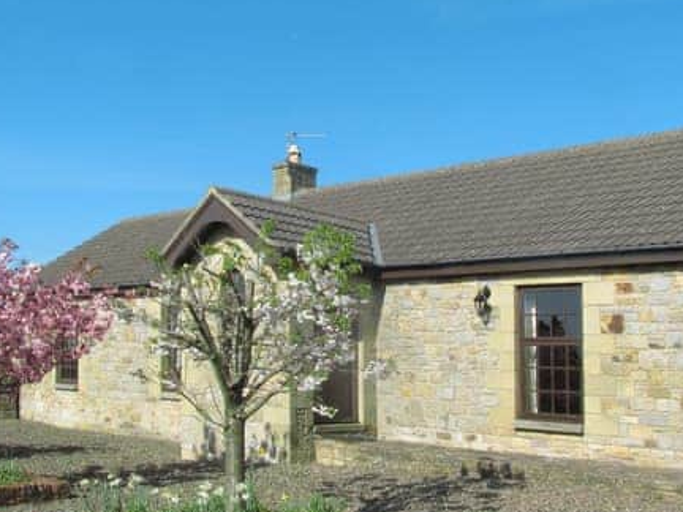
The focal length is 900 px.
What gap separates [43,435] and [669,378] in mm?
12696

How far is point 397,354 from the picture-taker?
1473 cm

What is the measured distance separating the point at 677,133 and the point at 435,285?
15.8 feet

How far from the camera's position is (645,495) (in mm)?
9924

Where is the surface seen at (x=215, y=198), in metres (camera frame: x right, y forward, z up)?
(-1.93, 13.95, 0.89)

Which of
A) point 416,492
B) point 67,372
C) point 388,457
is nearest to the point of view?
point 416,492

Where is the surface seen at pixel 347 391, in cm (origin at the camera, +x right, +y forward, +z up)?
(10, 1506, -227)

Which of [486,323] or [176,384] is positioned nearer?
[176,384]

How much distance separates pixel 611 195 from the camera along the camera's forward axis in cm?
1359

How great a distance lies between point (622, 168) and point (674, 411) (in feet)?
14.9

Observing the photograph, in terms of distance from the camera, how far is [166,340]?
27.0ft

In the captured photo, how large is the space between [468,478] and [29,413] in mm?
14220

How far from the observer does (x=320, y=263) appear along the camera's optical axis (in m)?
7.81

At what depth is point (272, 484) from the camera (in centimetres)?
1132

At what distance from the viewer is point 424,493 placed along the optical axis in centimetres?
1042

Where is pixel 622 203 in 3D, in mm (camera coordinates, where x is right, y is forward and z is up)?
(4164, 13131, 786)

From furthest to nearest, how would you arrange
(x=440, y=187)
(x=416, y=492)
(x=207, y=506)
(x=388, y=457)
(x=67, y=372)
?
(x=67, y=372) → (x=440, y=187) → (x=388, y=457) → (x=416, y=492) → (x=207, y=506)

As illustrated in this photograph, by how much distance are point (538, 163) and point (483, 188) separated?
112 centimetres

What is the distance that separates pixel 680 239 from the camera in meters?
11.3

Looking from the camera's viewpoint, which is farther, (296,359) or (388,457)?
(388,457)

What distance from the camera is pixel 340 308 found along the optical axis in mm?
8005

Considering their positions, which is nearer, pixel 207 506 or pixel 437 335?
pixel 207 506

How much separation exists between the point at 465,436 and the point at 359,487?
3208 millimetres
